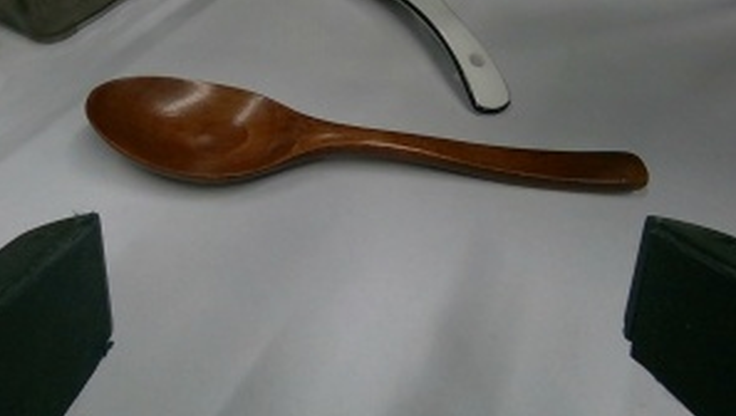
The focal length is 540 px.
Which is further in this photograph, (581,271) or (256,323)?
(581,271)

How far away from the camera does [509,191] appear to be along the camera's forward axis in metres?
0.18

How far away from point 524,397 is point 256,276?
0.251 feet

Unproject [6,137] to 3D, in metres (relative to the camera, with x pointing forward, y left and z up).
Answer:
(0.164, 0.118, 0.023)

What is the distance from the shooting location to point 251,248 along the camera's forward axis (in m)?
0.15

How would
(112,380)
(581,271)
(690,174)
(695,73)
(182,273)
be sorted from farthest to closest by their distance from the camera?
(695,73), (690,174), (581,271), (182,273), (112,380)

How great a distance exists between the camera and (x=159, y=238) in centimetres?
15.1

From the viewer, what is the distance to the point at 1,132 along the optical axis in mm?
165

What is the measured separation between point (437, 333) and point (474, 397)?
19 millimetres

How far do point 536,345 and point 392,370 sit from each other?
0.04 meters

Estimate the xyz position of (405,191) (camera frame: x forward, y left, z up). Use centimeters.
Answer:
(17.7, -1.2, 0.5)

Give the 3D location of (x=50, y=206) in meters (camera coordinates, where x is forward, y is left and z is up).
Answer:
(0.151, 0.094, 0.000)

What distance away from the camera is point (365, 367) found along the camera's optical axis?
13.8 centimetres

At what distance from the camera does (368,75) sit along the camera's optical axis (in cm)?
21.1

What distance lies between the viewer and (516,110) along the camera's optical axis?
211 mm

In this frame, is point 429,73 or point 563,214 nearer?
point 563,214

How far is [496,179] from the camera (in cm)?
18.6

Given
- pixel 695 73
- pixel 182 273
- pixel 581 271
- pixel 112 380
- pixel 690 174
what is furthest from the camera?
pixel 695 73

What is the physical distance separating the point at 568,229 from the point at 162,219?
0.416ft

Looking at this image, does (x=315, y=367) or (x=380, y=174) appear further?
(x=380, y=174)

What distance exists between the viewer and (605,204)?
7.36 inches

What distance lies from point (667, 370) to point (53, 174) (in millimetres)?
164

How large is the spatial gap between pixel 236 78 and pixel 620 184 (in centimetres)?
13.9
